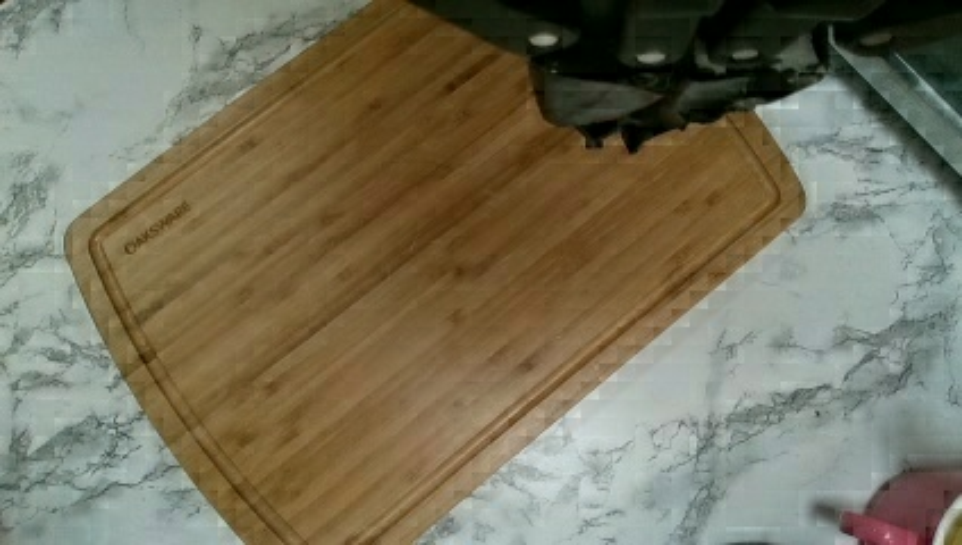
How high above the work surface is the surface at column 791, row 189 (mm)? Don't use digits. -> Fifteen millimetres
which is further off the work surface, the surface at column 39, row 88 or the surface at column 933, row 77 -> The surface at column 933, row 77
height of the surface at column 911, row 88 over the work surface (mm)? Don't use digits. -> Thirty-seven millimetres
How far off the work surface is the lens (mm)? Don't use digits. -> Four hundred forty-six millimetres
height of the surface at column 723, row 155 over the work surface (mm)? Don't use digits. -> Sixteen millimetres
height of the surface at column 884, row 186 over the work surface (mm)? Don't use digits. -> Zero millimetres
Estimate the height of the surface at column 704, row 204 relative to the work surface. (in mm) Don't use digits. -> Fifteen millimetres
